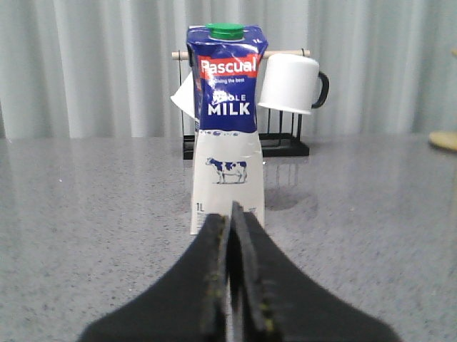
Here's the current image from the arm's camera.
The span of the cup at x=290, y=74 from edge to edge is 3.4 inches.
From the lens, the cup at x=290, y=74 is about 22.0 inches away.
